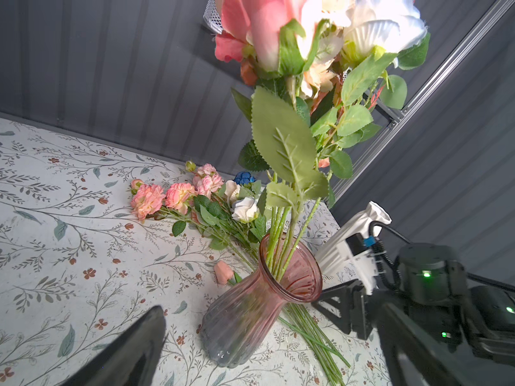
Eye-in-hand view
(1) On the horizontal interval spanning the centers of the pink rose at pixel (x=147, y=200) and the vase at pixel (x=240, y=318), which end, right or left, is the vase at pixel (x=240, y=318) at?
Solution: right
(2) One person says the vase at pixel (x=240, y=318) is left of the pink rose at pixel (x=147, y=200) in the camera view; another says right. Which word did the mistaken person use: left or right?
Solution: left
